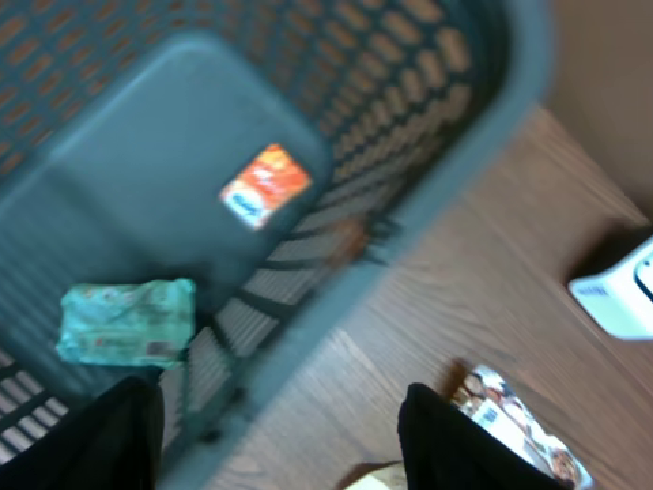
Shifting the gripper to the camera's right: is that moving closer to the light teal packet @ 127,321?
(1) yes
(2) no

2

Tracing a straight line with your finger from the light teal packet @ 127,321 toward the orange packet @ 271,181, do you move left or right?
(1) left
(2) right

2

